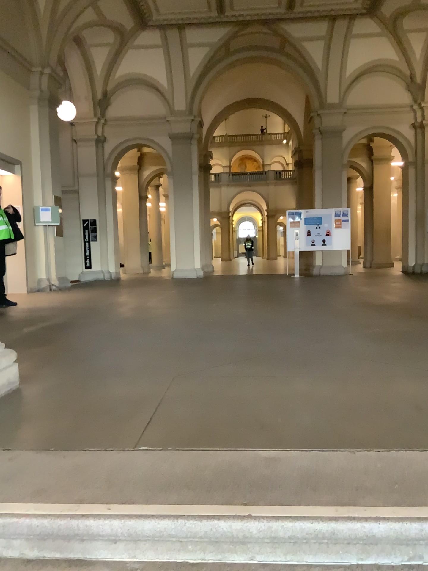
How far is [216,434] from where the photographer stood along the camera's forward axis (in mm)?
1844

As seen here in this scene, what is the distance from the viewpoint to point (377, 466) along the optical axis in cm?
155

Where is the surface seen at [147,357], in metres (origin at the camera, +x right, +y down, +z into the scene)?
(-0.45, 0.53, 3.25)

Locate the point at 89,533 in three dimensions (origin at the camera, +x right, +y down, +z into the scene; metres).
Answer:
(-0.35, 0.72, 1.34)

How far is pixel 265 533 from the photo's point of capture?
1.30 meters

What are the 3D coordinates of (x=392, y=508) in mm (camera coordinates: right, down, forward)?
(495, 633, 1312)

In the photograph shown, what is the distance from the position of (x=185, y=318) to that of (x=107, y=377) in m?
2.10

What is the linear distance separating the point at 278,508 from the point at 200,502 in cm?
22

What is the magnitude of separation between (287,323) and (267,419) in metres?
2.45

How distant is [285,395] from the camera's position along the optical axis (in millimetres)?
2348

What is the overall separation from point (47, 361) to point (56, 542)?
1.92m

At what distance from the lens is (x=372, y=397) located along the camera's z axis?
226 cm

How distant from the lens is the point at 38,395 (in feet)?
7.93

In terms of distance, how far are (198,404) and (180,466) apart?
26.0 inches

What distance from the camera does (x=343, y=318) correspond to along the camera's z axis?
15.0 feet

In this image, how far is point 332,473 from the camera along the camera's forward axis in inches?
59.7

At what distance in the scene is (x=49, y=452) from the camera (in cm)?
170
